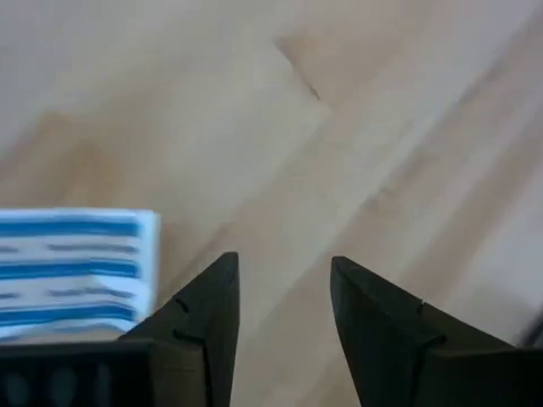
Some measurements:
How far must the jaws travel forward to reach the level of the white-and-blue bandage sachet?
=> 3.5 centimetres
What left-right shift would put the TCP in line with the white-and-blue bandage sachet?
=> left 9.8 centimetres
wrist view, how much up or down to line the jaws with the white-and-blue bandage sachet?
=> down 2.1 centimetres
